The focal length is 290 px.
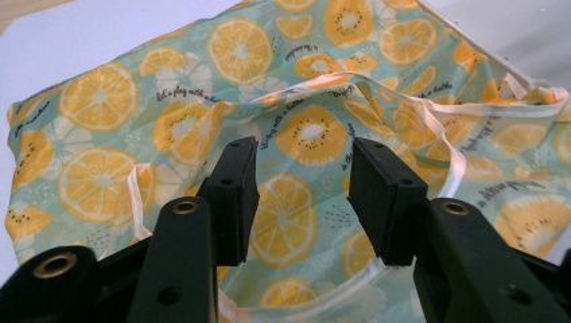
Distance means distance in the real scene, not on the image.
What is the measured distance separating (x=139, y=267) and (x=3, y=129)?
0.875 ft

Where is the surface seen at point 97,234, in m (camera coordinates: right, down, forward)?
(-0.112, 0.044, 0.173)

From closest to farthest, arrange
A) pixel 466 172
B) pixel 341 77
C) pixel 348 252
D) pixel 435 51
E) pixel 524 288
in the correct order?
pixel 524 288, pixel 466 172, pixel 348 252, pixel 341 77, pixel 435 51

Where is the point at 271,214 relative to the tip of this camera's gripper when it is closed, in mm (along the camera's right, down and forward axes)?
(-18, 27, 50)

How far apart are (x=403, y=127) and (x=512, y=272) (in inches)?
6.57

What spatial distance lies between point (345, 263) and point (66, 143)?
0.623ft

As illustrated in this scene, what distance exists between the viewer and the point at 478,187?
5.63 inches

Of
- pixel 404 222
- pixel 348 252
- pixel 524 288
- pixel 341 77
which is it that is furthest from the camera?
pixel 341 77

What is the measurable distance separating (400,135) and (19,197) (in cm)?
24.3

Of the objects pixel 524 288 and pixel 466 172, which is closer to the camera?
pixel 524 288

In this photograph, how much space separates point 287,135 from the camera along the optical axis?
19.1cm

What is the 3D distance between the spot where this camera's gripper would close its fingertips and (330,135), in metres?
0.084

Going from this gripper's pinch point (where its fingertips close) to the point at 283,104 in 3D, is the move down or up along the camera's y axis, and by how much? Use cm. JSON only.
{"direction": "up", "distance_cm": 4.3}

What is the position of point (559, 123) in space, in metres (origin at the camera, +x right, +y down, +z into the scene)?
(0.170, -0.024, 0.180)

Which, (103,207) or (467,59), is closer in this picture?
(103,207)

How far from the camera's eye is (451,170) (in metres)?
0.145

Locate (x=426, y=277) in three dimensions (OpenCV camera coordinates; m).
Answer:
(0.035, 0.029, 0.073)

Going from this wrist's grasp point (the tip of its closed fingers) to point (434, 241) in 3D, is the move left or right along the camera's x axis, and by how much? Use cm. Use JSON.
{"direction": "right", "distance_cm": 2.5}

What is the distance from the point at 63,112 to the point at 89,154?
0.115ft

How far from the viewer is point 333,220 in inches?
6.99

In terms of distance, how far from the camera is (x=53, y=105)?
0.648 feet

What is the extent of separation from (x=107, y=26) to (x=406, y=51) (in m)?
0.303

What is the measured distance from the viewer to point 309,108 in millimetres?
201

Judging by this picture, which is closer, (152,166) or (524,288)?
(524,288)

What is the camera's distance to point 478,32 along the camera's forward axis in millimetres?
298

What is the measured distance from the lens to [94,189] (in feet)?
0.594

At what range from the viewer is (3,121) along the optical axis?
9.59 inches
